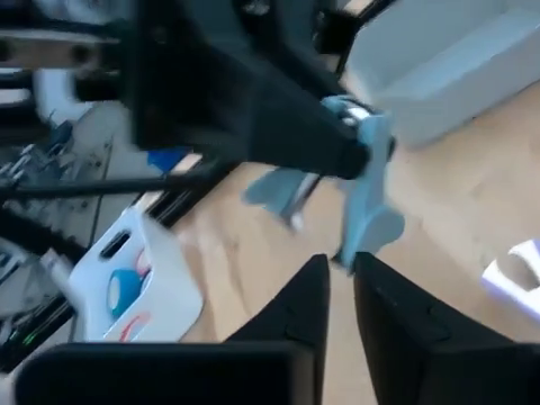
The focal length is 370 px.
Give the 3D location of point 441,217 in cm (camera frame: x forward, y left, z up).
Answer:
(29.7, -14.6, -1.3)

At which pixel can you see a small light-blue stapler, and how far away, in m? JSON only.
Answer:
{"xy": [363, 179], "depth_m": 0.109}

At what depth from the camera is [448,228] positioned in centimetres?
28.7

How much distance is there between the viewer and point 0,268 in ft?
9.968

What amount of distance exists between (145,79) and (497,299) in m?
0.250

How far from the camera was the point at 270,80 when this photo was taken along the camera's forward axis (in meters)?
0.107

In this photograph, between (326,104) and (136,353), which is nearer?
(136,353)

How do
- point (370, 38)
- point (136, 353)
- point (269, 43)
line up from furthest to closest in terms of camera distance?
point (370, 38) > point (269, 43) > point (136, 353)

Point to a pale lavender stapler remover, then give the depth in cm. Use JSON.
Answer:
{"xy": [528, 295], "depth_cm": 21.0}

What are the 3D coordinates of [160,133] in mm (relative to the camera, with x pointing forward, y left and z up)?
(130, 38, 24)

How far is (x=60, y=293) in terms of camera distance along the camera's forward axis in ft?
2.243

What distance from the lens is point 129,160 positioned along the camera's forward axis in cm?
362.6

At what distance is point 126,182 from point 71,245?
0.137m

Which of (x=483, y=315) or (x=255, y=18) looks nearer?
(x=255, y=18)

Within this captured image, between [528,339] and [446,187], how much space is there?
0.459ft

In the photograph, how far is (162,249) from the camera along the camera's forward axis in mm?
466

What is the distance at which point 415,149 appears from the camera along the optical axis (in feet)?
1.176

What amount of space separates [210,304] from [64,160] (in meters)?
4.565

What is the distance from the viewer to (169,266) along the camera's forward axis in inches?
17.08
